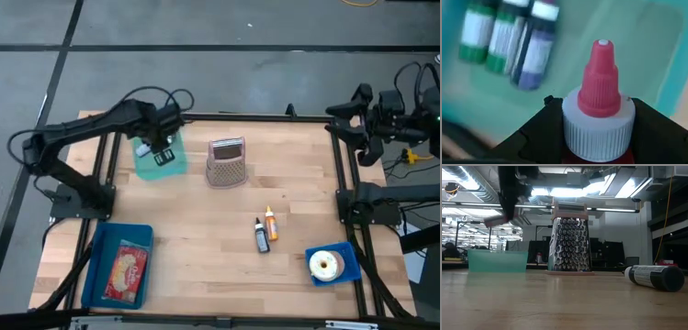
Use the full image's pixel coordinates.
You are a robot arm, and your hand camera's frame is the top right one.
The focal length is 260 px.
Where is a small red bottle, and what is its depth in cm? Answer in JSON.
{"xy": [598, 90], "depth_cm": 8.4}
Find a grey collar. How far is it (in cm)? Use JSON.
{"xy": [598, 127], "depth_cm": 8.3}
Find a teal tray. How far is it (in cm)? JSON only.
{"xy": [647, 22], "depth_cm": 27.3}
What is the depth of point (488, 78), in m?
0.33
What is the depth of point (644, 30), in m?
0.28
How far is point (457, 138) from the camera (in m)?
0.35
